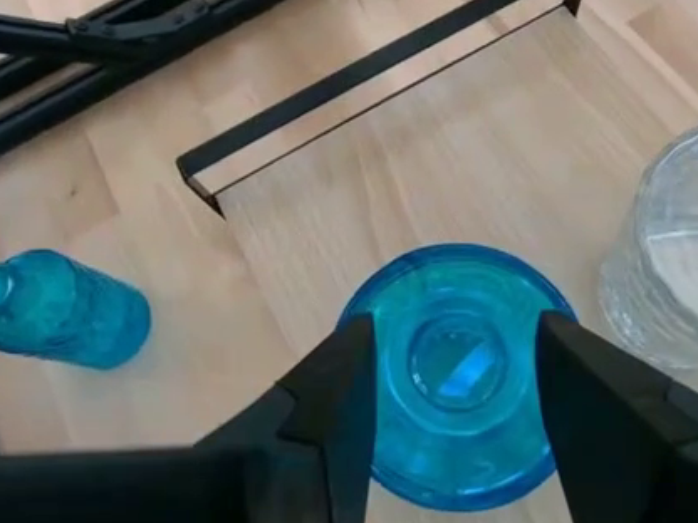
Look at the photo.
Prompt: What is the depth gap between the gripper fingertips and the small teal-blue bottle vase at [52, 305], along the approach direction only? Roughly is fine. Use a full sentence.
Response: Projected onto the approach axis, the distance from the fingertips to the small teal-blue bottle vase at [52, 305] comes to 180 mm.

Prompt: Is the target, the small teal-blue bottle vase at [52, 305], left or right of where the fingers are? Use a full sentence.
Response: Measured against the claw, the small teal-blue bottle vase at [52, 305] lies left.

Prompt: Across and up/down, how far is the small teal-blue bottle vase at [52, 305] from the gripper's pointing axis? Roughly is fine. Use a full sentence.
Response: The in-plane displacement from the gripper axis to the small teal-blue bottle vase at [52, 305] amounts to 213 mm to the left and 86 mm down.

